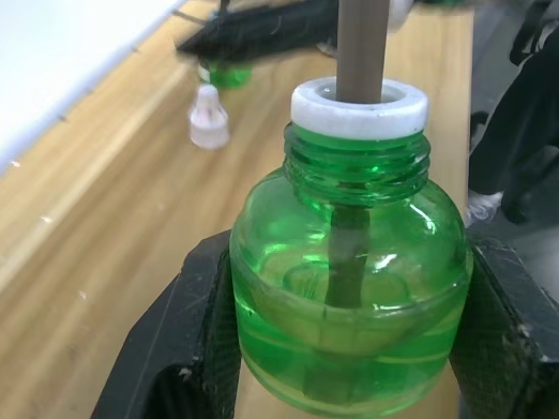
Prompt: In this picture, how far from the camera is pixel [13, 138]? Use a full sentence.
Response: Pixel [13, 138] lies at roughly 27.9 centimeters from the camera.

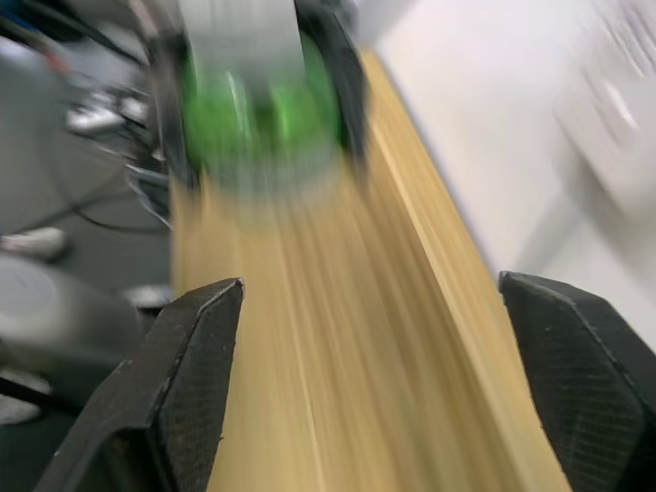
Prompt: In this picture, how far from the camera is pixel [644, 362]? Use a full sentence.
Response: Pixel [644, 362] lies at roughly 6.3 centimeters from the camera.

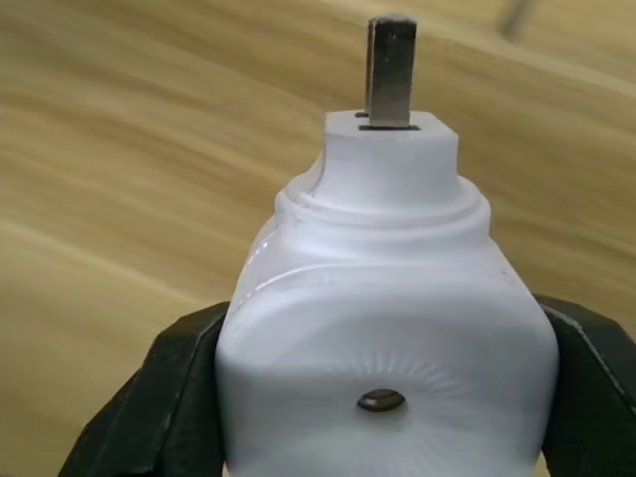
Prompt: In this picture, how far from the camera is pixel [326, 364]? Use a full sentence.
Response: Pixel [326, 364] lies at roughly 7.3 centimeters from the camera.

